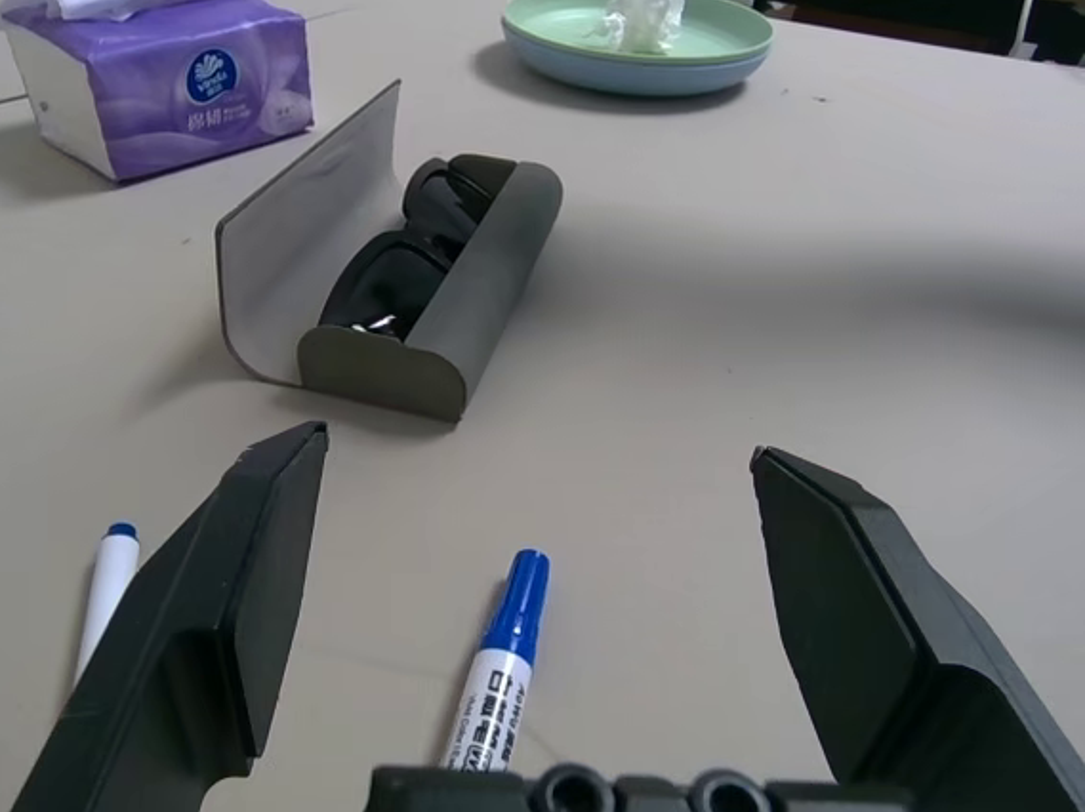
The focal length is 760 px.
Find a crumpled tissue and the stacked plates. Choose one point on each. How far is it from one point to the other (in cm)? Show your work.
Crumpled tissue: at (645, 0), depth: about 52.4 cm
Stacked plates: at (628, 75), depth: about 47.9 cm
Difference in the image plane: about 7.8 cm
Depth difference = 52.4 - 47.9 = 4.5 cm
Distance = sqrt(difference in the image plane^2 + depth difference^2) = sqrt(7.8^2 + 4.5^2) = 9.0 cm
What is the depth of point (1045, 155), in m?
0.453
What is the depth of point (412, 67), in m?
0.528
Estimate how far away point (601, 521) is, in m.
0.225
